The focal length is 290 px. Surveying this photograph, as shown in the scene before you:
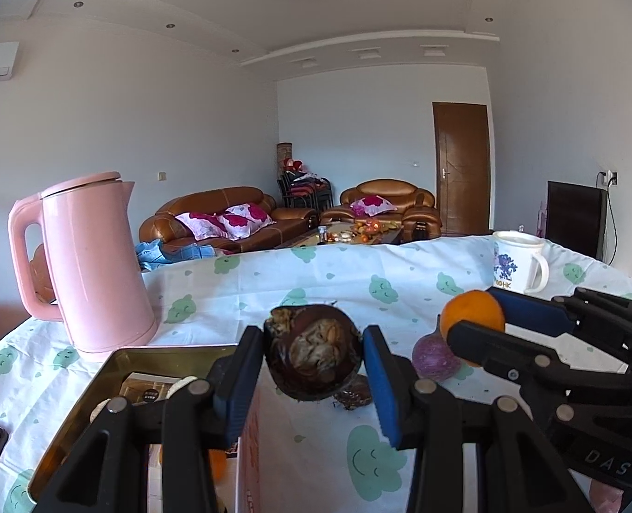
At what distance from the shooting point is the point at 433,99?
359.8 cm

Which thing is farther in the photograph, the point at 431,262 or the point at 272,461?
the point at 431,262

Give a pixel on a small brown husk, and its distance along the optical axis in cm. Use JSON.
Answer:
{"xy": [355, 396], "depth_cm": 20.9}

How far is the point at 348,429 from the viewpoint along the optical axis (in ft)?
0.636

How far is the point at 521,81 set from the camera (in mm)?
2117

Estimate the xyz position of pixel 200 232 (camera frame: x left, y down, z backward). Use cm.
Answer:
(99.2, -21.2, -230.0)

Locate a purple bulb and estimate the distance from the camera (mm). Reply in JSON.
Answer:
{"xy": [434, 356], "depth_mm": 227}

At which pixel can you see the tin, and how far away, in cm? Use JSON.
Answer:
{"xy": [103, 375], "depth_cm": 19.1}

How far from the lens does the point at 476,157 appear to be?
362.9 centimetres

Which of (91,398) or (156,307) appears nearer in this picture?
(91,398)

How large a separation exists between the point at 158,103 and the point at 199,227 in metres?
1.514

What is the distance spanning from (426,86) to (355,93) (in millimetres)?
1161

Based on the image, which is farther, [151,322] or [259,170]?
[259,170]

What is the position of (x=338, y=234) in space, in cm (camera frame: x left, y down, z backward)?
(-16.8, -16.5, -216.4)

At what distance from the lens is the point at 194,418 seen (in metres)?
0.061

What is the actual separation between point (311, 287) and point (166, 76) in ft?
10.588

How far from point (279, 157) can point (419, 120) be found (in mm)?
2381

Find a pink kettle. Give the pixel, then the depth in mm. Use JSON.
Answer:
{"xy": [92, 263], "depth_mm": 259}

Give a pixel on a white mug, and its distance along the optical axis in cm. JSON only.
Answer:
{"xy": [517, 262], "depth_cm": 36.7}

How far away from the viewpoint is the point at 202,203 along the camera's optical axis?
2781 mm

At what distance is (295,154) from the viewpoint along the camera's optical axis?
181.13 inches

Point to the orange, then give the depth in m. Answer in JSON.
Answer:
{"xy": [473, 315], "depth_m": 0.118}

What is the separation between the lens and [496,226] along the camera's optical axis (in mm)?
3664
